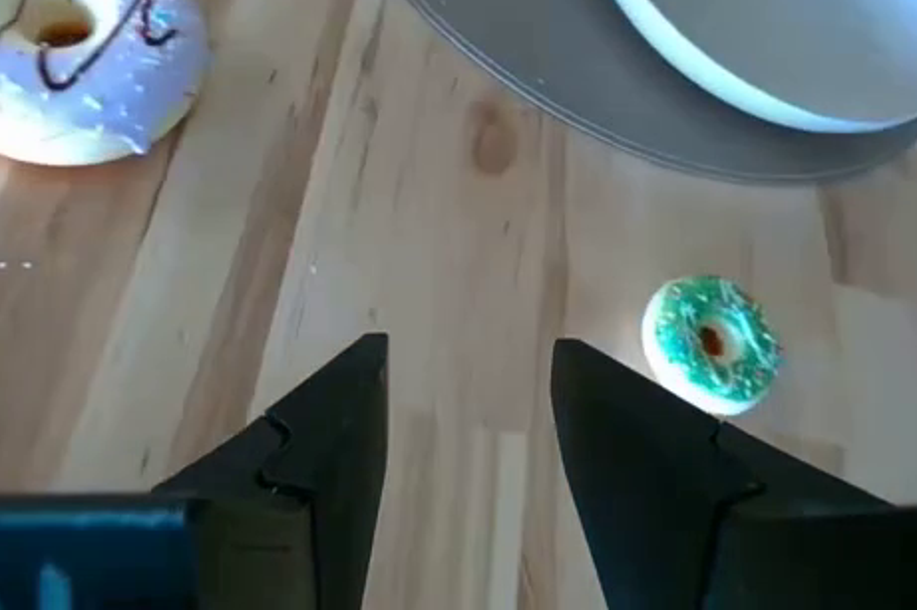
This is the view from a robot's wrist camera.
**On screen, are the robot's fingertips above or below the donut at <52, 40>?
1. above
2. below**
2.

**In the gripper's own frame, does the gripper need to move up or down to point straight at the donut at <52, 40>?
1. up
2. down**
1.

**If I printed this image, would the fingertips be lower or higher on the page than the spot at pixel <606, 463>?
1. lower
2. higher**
2.

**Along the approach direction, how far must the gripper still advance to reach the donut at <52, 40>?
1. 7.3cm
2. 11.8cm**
2.

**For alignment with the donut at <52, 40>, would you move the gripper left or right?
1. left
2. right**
1.

